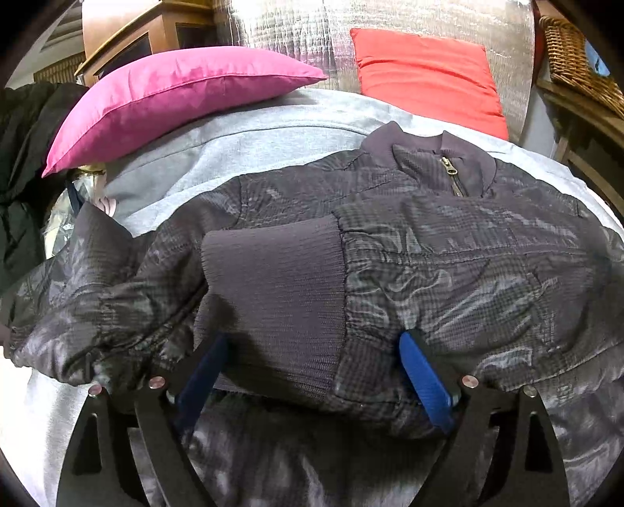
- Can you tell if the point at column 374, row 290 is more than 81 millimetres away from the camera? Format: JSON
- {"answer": true}
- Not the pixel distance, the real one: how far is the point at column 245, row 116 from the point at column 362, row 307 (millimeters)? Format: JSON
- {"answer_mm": 328}
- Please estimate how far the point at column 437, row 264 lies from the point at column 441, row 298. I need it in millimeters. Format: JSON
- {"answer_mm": 19}
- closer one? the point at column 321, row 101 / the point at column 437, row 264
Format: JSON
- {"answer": "point at column 437, row 264"}
